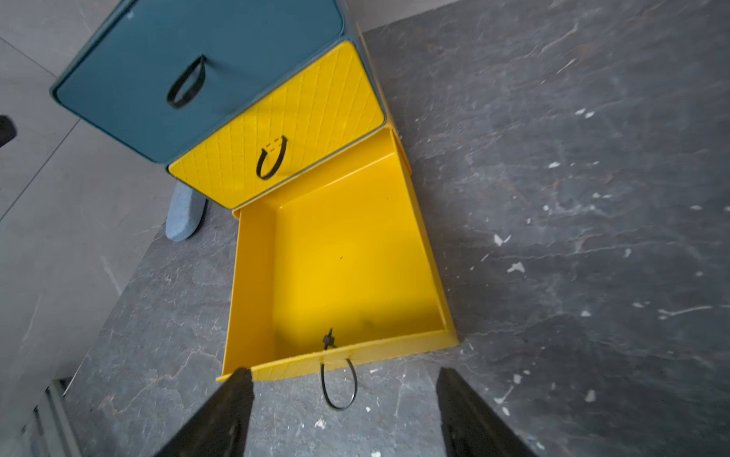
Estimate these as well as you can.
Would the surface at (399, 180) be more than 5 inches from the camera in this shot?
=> Yes.
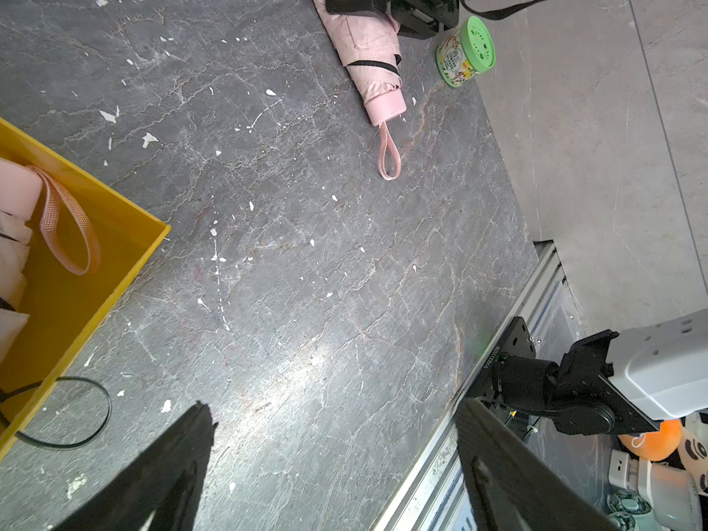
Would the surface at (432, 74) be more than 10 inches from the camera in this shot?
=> Yes.
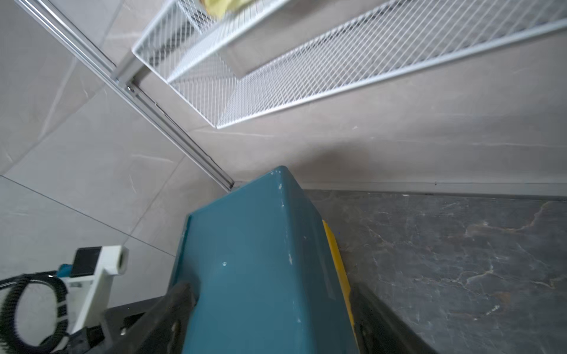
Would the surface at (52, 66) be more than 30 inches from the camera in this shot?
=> No.
